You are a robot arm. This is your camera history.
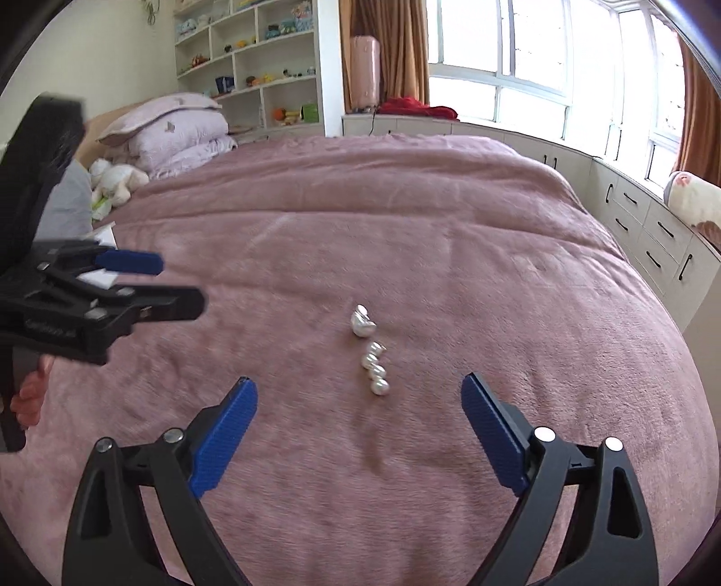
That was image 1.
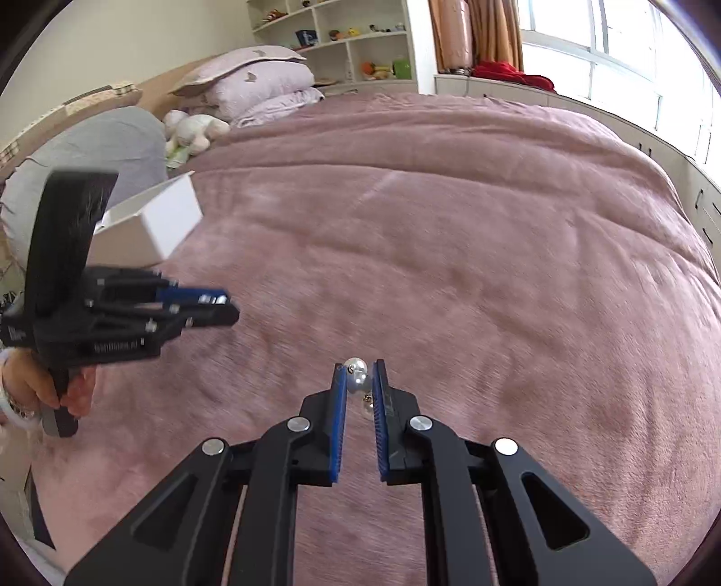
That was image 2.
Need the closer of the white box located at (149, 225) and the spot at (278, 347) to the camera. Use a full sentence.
Looking at the white box located at (149, 225) and the spot at (278, 347), the camera sits closer to the spot at (278, 347).
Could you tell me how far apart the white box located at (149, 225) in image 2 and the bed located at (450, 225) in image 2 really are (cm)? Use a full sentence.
The distance of the white box located at (149, 225) in image 2 from the bed located at (450, 225) in image 2 is about 42.2 cm.
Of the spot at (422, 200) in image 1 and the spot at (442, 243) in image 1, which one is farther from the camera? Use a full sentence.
From the camera's viewpoint, the farther of the spot at (442, 243) in image 1 and the spot at (422, 200) in image 1 is the spot at (422, 200) in image 1.
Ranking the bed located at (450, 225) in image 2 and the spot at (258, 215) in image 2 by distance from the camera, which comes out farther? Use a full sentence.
Of the two, the bed located at (450, 225) in image 2 and the spot at (258, 215) in image 2, the farther is the spot at (258, 215) in image 2.
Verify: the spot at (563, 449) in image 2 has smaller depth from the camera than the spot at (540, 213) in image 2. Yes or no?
yes
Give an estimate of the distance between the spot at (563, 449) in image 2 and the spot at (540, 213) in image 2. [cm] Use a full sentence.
Measured in 3D, the distance from the spot at (563, 449) in image 2 to the spot at (540, 213) in image 2 is 26.7 cm.
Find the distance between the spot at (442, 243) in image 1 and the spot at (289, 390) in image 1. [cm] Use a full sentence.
The direct distance between the spot at (442, 243) in image 1 and the spot at (289, 390) in image 1 works out to 25.8 cm.
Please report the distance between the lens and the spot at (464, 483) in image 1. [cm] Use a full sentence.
The distance from the camera to the spot at (464, 483) in image 1 comes out to 12.8 cm.
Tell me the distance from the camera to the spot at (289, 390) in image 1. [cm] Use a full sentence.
The spot at (289, 390) in image 1 is at a depth of 19.4 cm.
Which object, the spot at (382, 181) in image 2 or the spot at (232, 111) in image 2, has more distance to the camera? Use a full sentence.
From the camera's viewpoint, the farther of the spot at (382, 181) in image 2 and the spot at (232, 111) in image 2 is the spot at (232, 111) in image 2.
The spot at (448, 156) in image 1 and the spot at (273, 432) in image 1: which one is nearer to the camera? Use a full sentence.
Of the spot at (448, 156) in image 1 and the spot at (273, 432) in image 1, the one in front from the camera's view is the spot at (273, 432) in image 1.
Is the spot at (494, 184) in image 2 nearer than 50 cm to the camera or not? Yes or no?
yes
